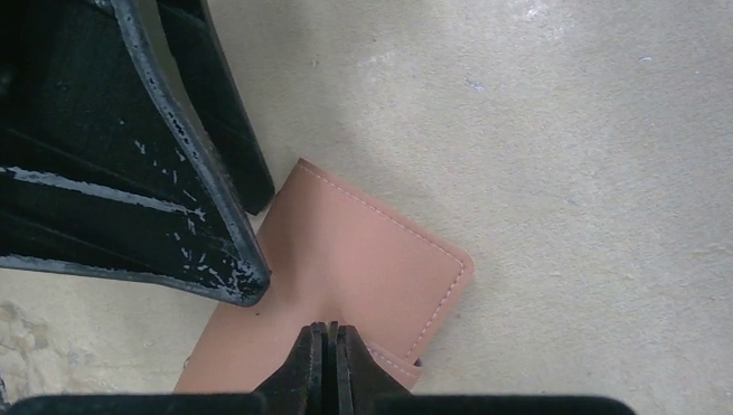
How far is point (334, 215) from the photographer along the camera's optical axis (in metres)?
0.164

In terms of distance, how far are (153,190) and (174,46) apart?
63 mm

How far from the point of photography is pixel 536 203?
18.1 centimetres

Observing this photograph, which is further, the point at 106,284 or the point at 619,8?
the point at 106,284

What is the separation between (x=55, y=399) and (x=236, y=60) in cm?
18.2

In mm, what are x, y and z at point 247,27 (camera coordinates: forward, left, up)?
(195, 48, 72)

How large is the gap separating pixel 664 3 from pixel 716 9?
0.055 feet

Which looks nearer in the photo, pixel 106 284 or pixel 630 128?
pixel 630 128

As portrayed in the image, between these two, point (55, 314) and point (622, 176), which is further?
point (55, 314)

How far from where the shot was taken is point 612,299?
0.584 ft

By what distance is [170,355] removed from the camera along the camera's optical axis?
198mm

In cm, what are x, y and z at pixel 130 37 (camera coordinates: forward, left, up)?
(9.0, 4.4, 3.2)

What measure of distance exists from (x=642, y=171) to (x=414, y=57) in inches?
3.60

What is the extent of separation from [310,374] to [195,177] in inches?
2.12

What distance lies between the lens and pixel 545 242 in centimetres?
18.1

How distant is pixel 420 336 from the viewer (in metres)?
0.159

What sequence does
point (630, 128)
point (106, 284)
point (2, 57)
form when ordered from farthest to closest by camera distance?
point (106, 284) → point (630, 128) → point (2, 57)

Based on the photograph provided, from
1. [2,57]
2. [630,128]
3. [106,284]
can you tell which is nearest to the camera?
[2,57]

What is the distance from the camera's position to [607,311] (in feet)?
0.584

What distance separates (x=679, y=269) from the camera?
176 millimetres

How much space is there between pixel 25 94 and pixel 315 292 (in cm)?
9.8

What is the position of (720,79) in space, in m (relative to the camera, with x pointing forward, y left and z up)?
(0.175, -0.121, 0.044)

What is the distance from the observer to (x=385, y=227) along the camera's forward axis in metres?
0.161
